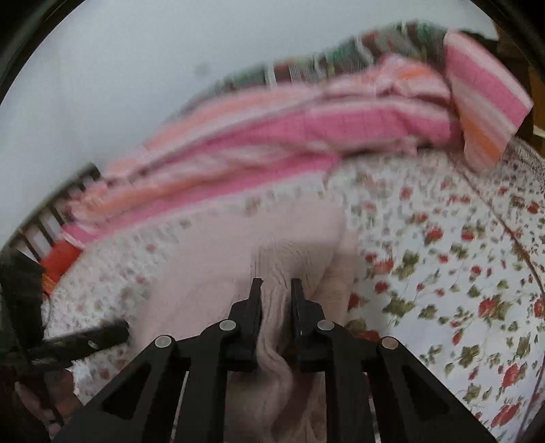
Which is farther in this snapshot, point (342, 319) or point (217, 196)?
point (217, 196)

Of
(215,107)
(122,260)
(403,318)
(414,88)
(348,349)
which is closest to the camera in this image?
(348,349)

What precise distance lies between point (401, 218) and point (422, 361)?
17.4cm

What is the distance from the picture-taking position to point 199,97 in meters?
0.534

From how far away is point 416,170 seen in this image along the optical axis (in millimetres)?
313

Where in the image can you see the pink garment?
(221, 265)

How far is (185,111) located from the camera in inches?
20.52

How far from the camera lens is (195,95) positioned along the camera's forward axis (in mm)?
595

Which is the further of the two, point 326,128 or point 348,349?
point 326,128

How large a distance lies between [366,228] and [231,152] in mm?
342

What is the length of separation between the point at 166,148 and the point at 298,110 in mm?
345

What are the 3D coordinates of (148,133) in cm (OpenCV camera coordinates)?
(-58.0, -44.6, 73.8)

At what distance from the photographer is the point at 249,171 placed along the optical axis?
0.472 m

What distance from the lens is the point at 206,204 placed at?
458 mm

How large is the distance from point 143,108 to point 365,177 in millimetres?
918

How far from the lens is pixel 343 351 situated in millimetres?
63

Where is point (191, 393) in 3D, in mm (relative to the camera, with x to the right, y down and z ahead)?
(-25, 47, 44)

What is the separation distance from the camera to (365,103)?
331mm
